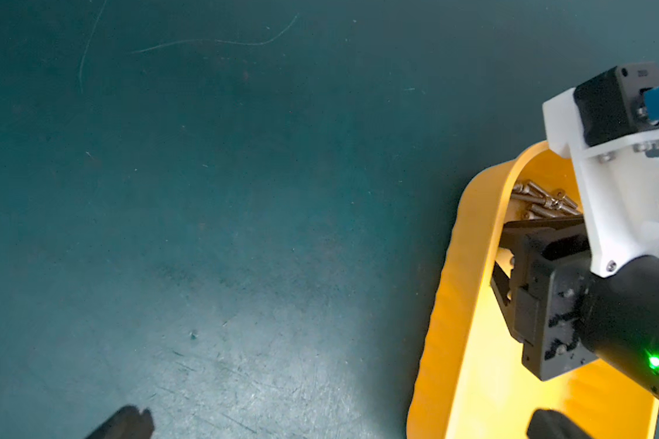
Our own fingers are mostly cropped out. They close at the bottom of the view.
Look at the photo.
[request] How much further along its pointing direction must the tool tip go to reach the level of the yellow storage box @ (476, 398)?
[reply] 142 mm
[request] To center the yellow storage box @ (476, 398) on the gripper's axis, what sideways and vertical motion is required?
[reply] right by 102 mm, down by 162 mm
